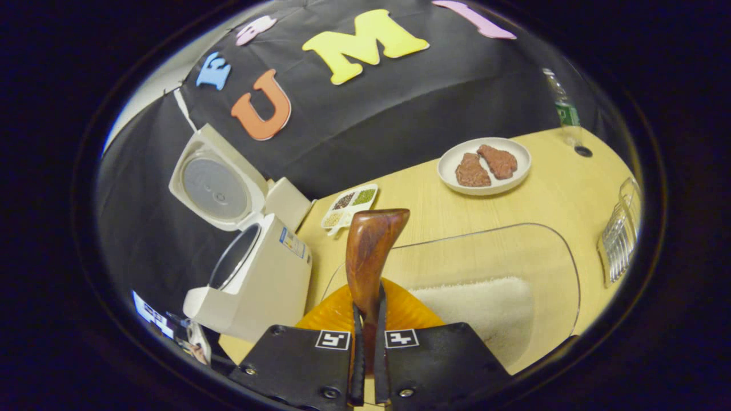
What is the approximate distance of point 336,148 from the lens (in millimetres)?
602

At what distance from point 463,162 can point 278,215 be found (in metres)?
0.512

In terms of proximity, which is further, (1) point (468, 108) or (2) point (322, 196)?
(2) point (322, 196)

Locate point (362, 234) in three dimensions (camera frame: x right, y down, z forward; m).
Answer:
(-0.002, 0.014, 0.089)

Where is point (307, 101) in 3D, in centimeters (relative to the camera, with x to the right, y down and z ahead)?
(-19.7, -40.8, 50.0)

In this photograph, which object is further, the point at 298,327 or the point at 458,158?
the point at 458,158

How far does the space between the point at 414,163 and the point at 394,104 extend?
23.1 centimetres

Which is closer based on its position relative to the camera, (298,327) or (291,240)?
(298,327)

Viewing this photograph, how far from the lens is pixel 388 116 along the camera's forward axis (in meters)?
0.496

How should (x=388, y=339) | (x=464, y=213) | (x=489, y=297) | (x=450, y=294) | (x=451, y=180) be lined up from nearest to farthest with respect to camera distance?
(x=388, y=339) → (x=489, y=297) → (x=450, y=294) → (x=464, y=213) → (x=451, y=180)

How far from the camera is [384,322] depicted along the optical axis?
77 millimetres

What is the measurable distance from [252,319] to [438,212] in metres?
0.349

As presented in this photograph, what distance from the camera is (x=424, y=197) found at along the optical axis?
378mm

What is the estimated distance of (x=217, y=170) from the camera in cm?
24.3

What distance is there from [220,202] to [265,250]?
0.201 meters

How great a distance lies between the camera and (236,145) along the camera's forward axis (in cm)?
64.0

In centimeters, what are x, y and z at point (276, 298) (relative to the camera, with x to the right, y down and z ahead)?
(-12.3, 14.1, 20.3)

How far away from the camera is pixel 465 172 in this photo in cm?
33.8

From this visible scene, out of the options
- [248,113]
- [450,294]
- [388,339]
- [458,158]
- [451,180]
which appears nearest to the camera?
[388,339]

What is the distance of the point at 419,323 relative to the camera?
0.077 m

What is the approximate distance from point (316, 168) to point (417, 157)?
1.204ft

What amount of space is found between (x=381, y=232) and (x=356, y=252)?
0.058 ft

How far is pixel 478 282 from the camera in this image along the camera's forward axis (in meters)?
0.176
